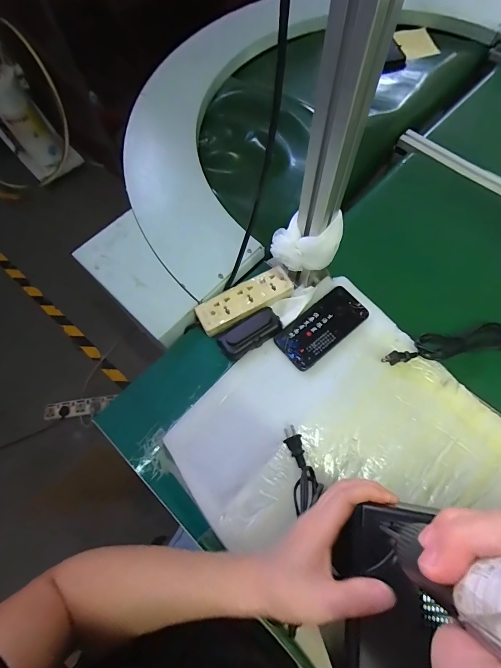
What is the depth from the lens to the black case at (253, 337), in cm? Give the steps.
Opposite edges: (223, 352), (278, 316)
True span parallel to the image plane ≈ 10.7 cm
Span in pixels = √((278 - 223)² + (352 - 316)²) = 66 px
Focal length ≈ 320 px
Distance = focal length × true span / span in pixels = 320 × 10.7 / 66 = 51.9 cm
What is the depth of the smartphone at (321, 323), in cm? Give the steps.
Opposite edges: (287, 357), (355, 298)
True span parallel to the image plane ≈ 14.9 cm
Span in pixels = √((355 - 287)² + (357 - 298)²) = 90 px
Distance = focal length × true span / span in pixels = 320 × 14.9 / 90 = 53.0 cm
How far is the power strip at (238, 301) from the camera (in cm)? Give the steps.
Opposite edges: (200, 324), (288, 277)
True span parallel to the image plane ≈ 17.0 cm
Span in pixels = √((288 - 200)² + (324 - 277)²) = 100 px
Distance = focal length × true span / span in pixels = 320 × 17.0 / 100 = 54.4 cm
